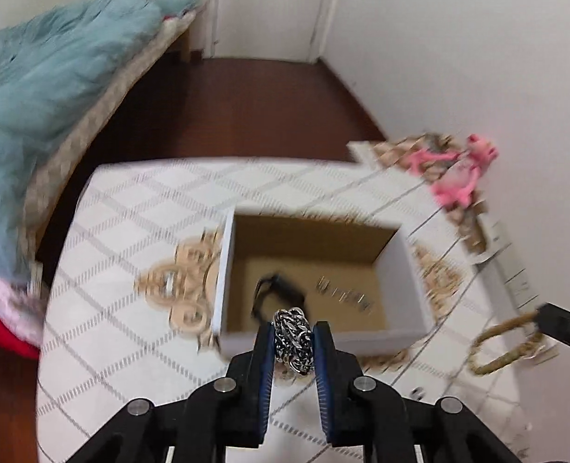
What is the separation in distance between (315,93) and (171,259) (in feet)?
5.615

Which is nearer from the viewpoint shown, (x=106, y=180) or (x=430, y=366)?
(x=430, y=366)

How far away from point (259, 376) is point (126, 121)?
1.544m

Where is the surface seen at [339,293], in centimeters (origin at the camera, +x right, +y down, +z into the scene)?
(5.9, 6.7, 29.9)

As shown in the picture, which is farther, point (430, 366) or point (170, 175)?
point (170, 175)

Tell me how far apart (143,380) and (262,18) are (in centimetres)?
236.4

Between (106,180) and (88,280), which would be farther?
(106,180)

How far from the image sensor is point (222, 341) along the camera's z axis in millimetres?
197

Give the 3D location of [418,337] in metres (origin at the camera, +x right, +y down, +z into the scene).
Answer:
(0.117, 0.091, 0.216)

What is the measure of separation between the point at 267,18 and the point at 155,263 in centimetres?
224.6

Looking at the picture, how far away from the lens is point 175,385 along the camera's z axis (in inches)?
8.42

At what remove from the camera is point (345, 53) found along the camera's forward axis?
165.1 centimetres

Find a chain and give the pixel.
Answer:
[293, 346]

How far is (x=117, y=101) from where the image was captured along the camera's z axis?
1.988ft

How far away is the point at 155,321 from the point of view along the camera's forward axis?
0.249 m

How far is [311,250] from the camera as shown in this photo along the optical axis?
1.006ft

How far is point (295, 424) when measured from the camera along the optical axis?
0.684 ft

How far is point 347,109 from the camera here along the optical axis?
5.334 ft

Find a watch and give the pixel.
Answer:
[275,290]
